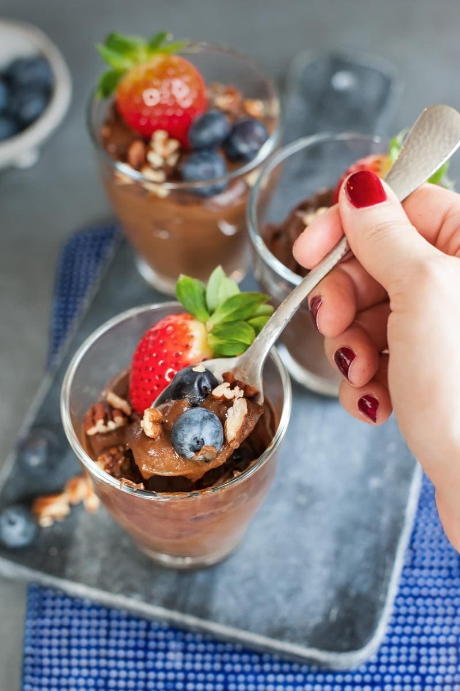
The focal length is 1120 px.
[INFO] farthest of the red strawberry located at (196, 333) and the crushed nut located at (65, 501): the crushed nut
[INFO] size winner the glass cup located at (273, 208) or the crushed nut located at (65, 501): the glass cup
[INFO] farther one between the blueberry located at (190, 386) and the glass cup located at (273, 208): the glass cup
